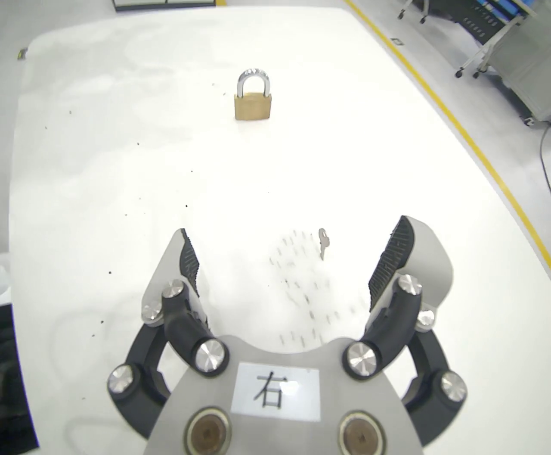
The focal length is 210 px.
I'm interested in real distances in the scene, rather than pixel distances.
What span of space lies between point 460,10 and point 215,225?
11.237ft

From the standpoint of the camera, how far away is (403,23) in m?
2.20

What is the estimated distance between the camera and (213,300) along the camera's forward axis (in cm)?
18.0

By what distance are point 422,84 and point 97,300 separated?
244.9 cm

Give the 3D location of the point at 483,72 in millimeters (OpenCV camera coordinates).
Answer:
(2276, -1670, 2115)

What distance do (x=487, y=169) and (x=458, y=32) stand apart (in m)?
2.49

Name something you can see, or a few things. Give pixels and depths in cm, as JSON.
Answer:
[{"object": "brass padlock", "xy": [253, 101], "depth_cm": 24.1}, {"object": "small key", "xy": [322, 242], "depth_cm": 21.9}]

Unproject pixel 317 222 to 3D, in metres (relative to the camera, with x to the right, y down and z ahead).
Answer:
(0.041, 0.003, 0.227)

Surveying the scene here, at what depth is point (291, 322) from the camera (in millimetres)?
184

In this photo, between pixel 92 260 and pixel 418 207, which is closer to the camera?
pixel 92 260

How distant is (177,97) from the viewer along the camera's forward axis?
0.26 m

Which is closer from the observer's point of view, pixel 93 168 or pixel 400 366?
pixel 400 366

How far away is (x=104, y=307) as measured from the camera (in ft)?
0.54

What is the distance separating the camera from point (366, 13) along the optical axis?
212.1 centimetres

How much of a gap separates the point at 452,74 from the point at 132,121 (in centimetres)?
286.4

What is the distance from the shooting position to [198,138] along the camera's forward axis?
24.3 cm

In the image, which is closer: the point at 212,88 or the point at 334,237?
the point at 334,237

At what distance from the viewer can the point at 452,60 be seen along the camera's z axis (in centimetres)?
206.4
